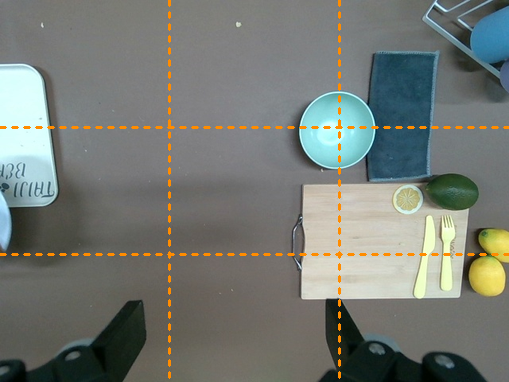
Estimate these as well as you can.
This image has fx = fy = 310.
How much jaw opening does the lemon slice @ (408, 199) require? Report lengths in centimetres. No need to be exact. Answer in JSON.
{"answer_cm": 6}
